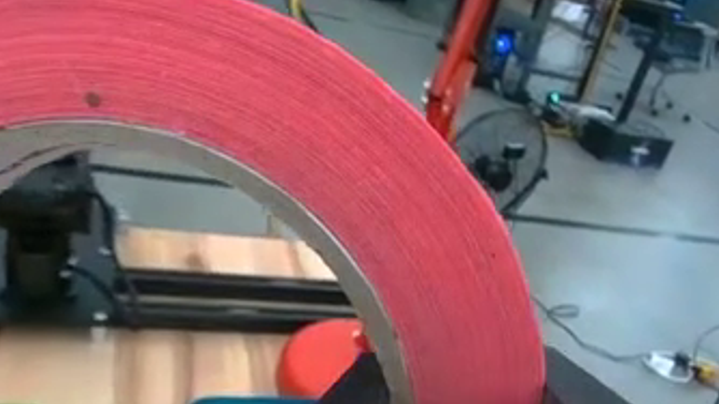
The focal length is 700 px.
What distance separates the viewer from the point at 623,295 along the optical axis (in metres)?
2.758

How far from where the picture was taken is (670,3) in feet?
13.433

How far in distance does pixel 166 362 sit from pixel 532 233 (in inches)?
104.57

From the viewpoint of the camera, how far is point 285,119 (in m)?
0.081

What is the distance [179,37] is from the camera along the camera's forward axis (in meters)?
0.081

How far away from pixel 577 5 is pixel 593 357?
3697 mm

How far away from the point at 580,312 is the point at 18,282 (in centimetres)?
227.7

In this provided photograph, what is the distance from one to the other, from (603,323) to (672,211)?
1.542 meters

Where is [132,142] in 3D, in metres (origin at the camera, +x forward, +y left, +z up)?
(0.084, 0.026, 0.007)

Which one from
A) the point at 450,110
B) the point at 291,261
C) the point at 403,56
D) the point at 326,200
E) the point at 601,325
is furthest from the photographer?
the point at 403,56

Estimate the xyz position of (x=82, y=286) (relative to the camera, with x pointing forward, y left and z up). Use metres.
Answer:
(0.627, 0.246, -0.077)

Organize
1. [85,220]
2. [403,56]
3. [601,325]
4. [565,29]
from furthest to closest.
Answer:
[565,29] → [403,56] → [601,325] → [85,220]

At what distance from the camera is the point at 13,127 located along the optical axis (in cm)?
8.1

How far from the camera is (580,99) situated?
4.768m

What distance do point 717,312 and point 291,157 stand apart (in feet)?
10.387

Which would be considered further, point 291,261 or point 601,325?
point 601,325

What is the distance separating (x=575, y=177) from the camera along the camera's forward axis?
389.6 centimetres

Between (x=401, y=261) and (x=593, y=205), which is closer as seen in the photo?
(x=401, y=261)

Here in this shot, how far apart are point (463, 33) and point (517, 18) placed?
14.812 ft

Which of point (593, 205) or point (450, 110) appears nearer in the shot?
point (450, 110)

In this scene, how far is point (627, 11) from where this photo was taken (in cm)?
422.8

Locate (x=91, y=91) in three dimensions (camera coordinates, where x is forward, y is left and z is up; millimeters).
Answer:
(81, 30, 12)

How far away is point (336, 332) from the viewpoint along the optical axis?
2.129 feet
